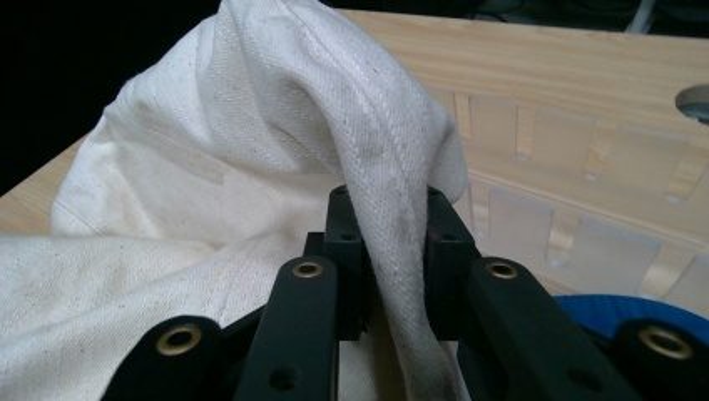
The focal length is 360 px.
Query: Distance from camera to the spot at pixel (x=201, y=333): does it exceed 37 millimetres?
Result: yes
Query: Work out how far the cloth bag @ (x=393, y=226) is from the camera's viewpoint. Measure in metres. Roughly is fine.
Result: Somewhere near 0.09 metres.
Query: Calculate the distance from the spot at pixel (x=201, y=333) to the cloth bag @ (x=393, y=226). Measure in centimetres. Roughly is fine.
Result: It's about 5 centimetres.
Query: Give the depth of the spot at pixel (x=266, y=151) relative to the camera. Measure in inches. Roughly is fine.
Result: Its depth is about 7 inches.
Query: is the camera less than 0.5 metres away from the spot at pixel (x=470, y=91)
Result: yes
